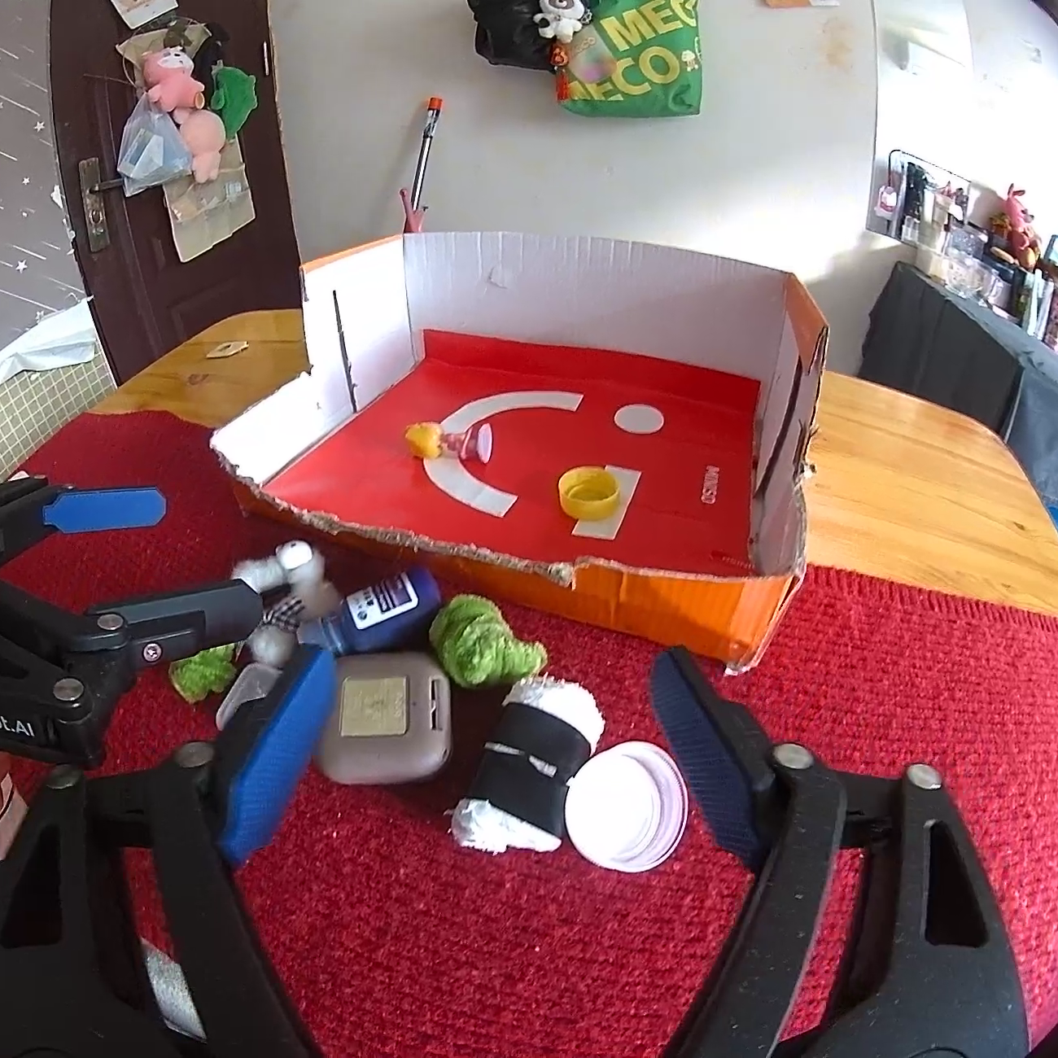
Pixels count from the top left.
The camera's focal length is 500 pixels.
If the wrist camera were rolled a half turn about its viewing axis before the shot, which side of the yellow cap at (586, 490) would the purple bottle at (373, 618) appear on, right or left? right
If the purple bottle at (373, 618) stays put and the yellow cap at (586, 490) is nudged so they separate, which way is the yellow cap at (586, 490) nudged, right or left, as the camera sees it? right
